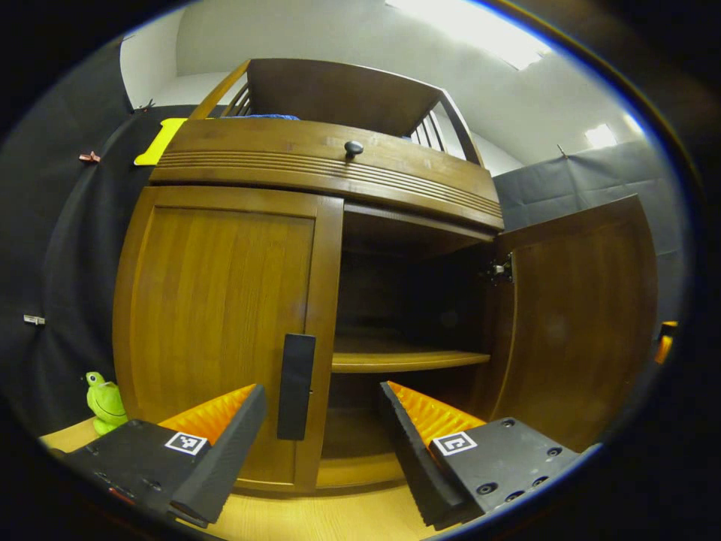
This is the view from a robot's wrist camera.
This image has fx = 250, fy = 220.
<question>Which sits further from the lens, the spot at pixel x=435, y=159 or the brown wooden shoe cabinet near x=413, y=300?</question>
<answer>the brown wooden shoe cabinet near x=413, y=300</answer>
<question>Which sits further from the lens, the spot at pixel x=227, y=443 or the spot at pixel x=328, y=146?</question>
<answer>the spot at pixel x=328, y=146</answer>
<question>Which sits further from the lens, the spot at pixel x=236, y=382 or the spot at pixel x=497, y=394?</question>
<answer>the spot at pixel x=497, y=394</answer>
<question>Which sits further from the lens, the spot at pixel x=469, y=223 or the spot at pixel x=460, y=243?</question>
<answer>the spot at pixel x=460, y=243</answer>
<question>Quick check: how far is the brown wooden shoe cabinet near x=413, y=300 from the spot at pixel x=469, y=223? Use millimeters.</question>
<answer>about 330 millimeters</answer>
